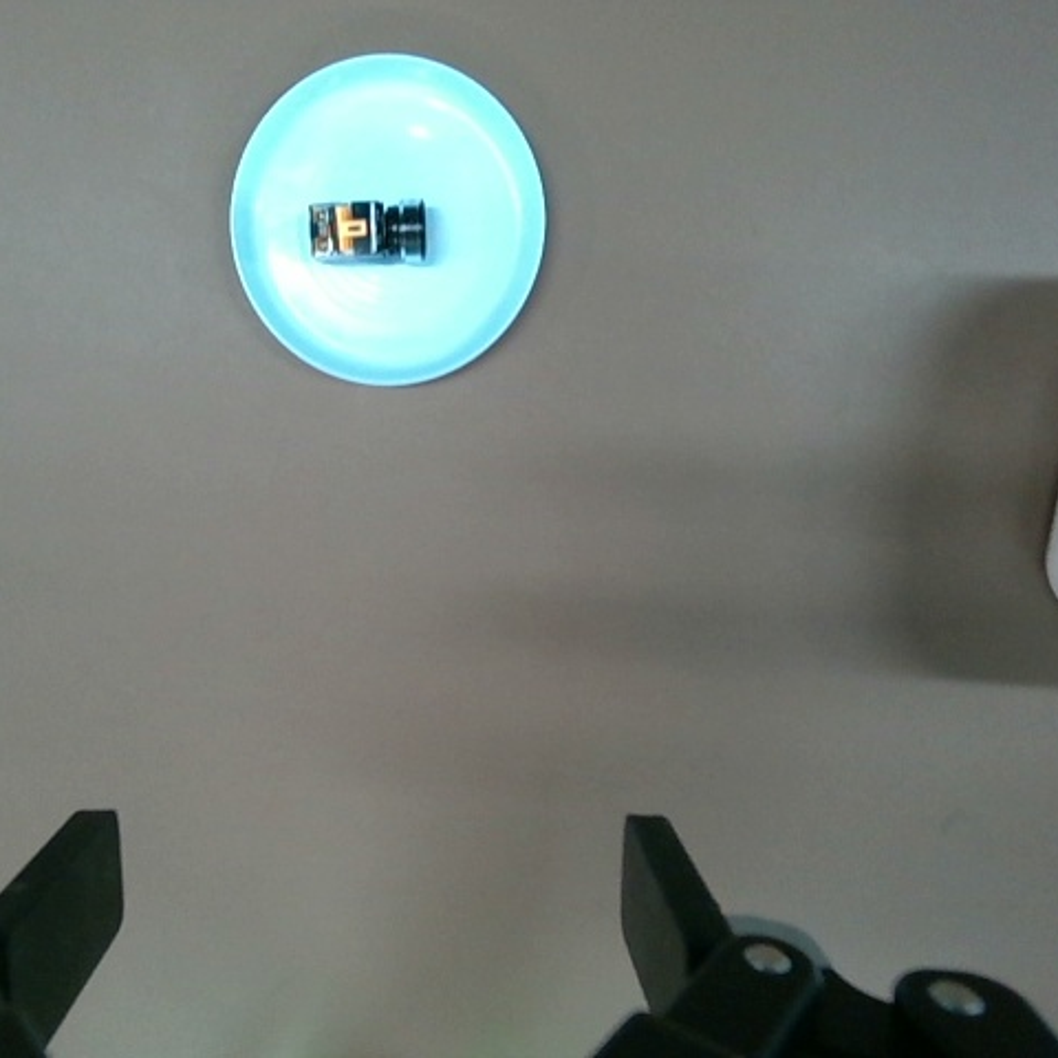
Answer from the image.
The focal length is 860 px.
<question>What would you say the width of the blue plate is?
A: 485 mm
B: 300 mm
C: 785 mm
D: 185 mm</question>
<answer>D</answer>
